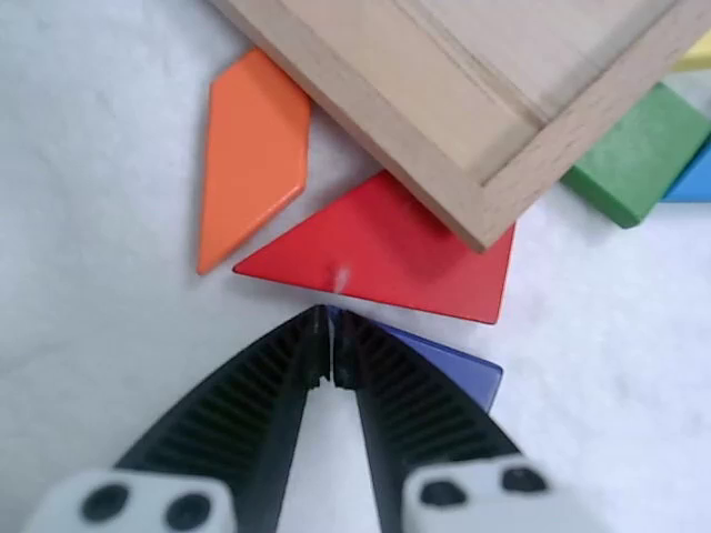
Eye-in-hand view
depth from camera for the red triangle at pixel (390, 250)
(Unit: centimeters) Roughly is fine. 14 cm
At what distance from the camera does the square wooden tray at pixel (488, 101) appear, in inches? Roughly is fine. 5 in
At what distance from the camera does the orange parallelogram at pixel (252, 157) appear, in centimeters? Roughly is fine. 13 cm
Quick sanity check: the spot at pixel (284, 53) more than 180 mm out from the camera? no
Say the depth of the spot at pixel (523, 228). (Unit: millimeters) 146 mm
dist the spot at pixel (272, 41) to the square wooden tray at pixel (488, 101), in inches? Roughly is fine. 2 in
